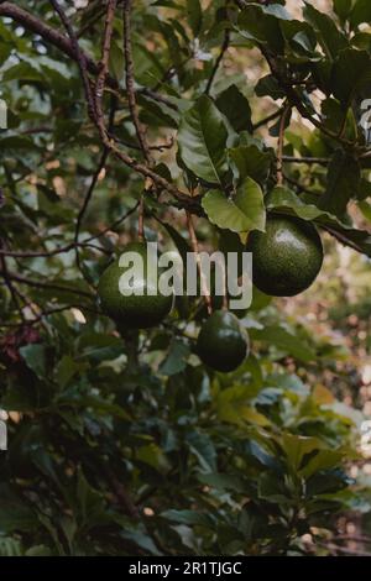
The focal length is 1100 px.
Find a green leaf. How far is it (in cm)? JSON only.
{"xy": [204, 141], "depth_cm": 129.2}
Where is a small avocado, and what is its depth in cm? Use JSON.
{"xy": [223, 341], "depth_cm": 143.0}
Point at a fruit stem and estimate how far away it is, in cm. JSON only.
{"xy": [199, 262], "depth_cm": 124.6}
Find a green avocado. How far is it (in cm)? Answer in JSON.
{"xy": [132, 303], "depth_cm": 128.5}
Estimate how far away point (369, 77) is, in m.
1.267
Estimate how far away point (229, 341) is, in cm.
143.4
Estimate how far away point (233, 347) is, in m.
1.437
